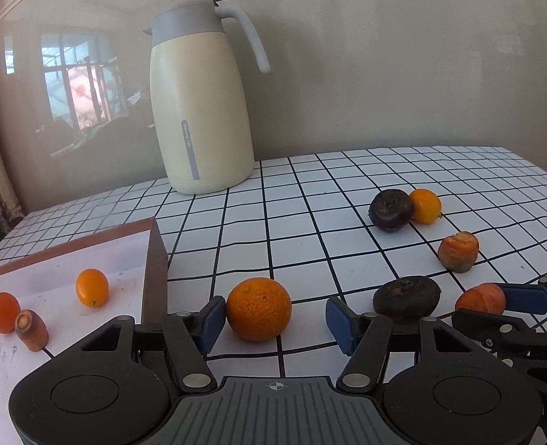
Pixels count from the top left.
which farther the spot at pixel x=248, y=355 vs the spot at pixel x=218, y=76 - The spot at pixel x=218, y=76
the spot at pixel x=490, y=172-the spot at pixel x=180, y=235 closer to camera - The spot at pixel x=180, y=235
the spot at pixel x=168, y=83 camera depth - 0.292 m
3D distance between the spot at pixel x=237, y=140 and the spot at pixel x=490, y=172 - 0.411 m
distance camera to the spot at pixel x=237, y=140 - 0.352 m
